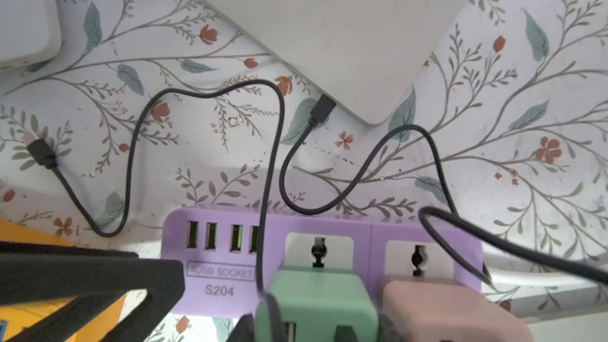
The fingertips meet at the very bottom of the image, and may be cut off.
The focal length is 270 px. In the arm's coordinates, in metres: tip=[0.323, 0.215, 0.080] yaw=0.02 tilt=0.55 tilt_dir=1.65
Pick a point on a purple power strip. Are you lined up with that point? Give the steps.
Purple power strip: at (219, 269)
Going straight down, the gripper lands at: (316, 332)
Gap right in the picture ≈ -0.049 m
Gap up in the picture ≈ 0.013 m
Picture right, in the arm's axes = (cos(yaw), sin(yaw)) = (cos(0.02), sin(0.02)) = (1.000, 0.020)
Picture up, in the arm's axes = (-sin(yaw), cos(yaw)) = (-0.020, 1.000)
Move = gap right × picture right + gap up × picture up = -0.049 × (1.000, 0.020) + 0.013 × (-0.020, 1.000) = (-0.049, 0.012) m
Target = tip + move = (0.323, 0.215) + (-0.049, 0.012) = (0.274, 0.227) m
Length of the move = √((-0.049)² + 0.012²) = 0.050 m
Lined up (within 0.02 m)? 0.050 ≥ 0.02, so no
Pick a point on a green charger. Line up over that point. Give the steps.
Green charger: at (322, 297)
Going straight down, the gripper lands at: (316, 332)
Gap right in the picture ≈ 0.002 m
Gap up in the picture ≈ 0.014 m
Picture right, in the arm's axes = (cos(yaw), sin(yaw)) = (cos(0.02), sin(0.02)) = (1.000, 0.020)
Picture up, in the arm's axes = (-sin(yaw), cos(yaw)) = (-0.020, 1.000)
Move = gap right × picture right + gap up × picture up = 0.002 × (1.000, 0.020) + 0.014 × (-0.020, 1.000) = (0.002, 0.014) m
Target = tip + move = (0.323, 0.215) + (0.002, 0.014) = (0.325, 0.229) m
Length of the move = √(0.002² + 0.014²) = 0.014 m
Lined up already (within 0.02 m)? 0.014 < 0.02, so yes
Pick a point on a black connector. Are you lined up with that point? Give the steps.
Black connector: at (40, 150)
Going straight down, the gripper lands at: (316, 332)
Gap right in the picture ≈ -0.170 m
Gap up in the picture ≈ 0.071 m
Picture right, in the arm's axes = (cos(yaw), sin(yaw)) = (cos(0.02), sin(0.02)) = (1.000, 0.020)
Picture up, in the arm's axes = (-sin(yaw), cos(yaw)) = (-0.020, 1.000)
Move = gap right × picture right + gap up × picture up = -0.170 × (1.000, 0.020) + 0.071 × (-0.020, 1.000) = (-0.171, 0.068) m
Target = tip + move = (0.323, 0.215) + (-0.171, 0.068) = (0.152, 0.283) m
Length of the move = √((-0.171)² + 0.068²) = 0.184 m
Lined up (within 0.02 m)? 0.184 ≥ 0.02, so no
